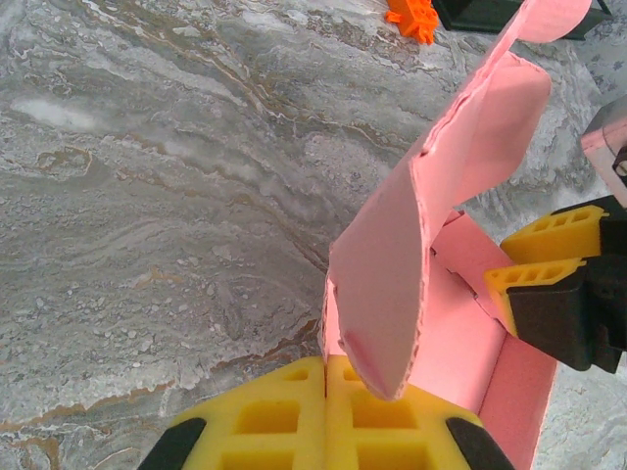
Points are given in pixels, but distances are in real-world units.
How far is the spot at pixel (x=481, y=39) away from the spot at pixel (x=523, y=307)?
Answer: About 348 mm.
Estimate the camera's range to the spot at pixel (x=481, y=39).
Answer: About 425 mm.
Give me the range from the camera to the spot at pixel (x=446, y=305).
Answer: About 249 mm.
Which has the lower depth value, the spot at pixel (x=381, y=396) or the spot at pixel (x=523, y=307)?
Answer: The spot at pixel (x=381, y=396).
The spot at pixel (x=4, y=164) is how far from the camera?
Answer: About 167 mm.
